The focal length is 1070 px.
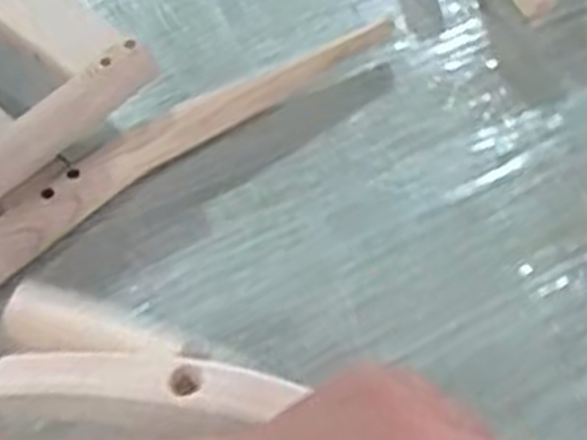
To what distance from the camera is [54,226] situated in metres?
0.73

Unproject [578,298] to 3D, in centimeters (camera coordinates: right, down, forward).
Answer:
(18.3, 4.9, 72.6)

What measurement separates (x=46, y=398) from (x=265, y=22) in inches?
19.97

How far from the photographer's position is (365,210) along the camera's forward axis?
0.78m

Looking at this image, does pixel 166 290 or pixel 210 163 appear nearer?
pixel 166 290

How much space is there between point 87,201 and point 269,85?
7.14 inches

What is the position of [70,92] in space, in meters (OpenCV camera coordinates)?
(-0.162, -0.092, 0.755)

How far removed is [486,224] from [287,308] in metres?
0.15

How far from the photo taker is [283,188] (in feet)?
2.60

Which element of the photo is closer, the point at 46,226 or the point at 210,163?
the point at 46,226

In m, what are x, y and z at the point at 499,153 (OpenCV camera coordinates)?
(0.152, -0.051, 0.819)

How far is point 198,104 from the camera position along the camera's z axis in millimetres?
808

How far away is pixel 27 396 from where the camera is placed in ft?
1.63

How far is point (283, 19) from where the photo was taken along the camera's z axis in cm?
93.2

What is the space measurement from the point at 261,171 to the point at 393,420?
409mm

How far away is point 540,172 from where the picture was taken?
80.5cm

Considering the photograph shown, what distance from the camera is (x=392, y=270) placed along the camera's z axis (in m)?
0.74

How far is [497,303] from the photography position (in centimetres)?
72.1

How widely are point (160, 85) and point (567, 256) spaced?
1.107 feet

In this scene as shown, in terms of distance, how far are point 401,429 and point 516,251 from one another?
357mm
